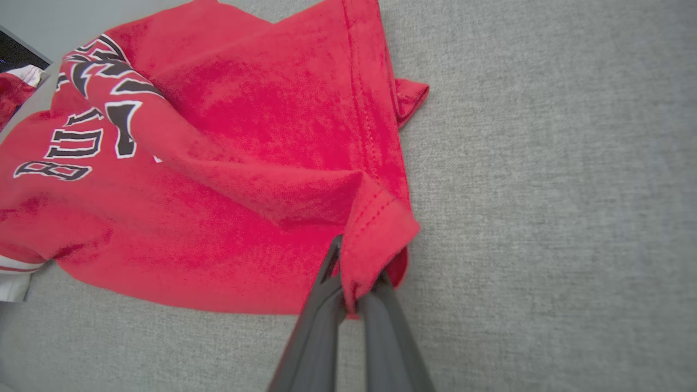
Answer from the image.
Q: Tell me if the spot at pixel (x=576, y=59) is beyond 7.8 inches from the camera.
A: Nope.
Q: Tell me if the spot at pixel (x=632, y=287) is beyond 7 inches from the camera.
A: Nope.
Q: Tell me if the spot at pixel (x=131, y=195) is beyond 9 inches from the camera.
A: Nope.
Q: Tell me if the spot at pixel (x=274, y=31) is beyond 3 inches from the camera.
A: Yep.
Q: Tell me if the spot at pixel (x=79, y=251) is beyond 14 inches from the camera.
A: Nope.
Q: Tell me if the spot at pixel (x=283, y=181) is beyond 3.4 inches from the camera.
A: Yep.
Q: please estimate depth for the spot at pixel (x=627, y=147)
I need it in inches.
A: 3.7
Q: What's the distance between the spot at pixel (x=627, y=147) and the spot at pixel (x=274, y=31) (inches)?
A: 6.6
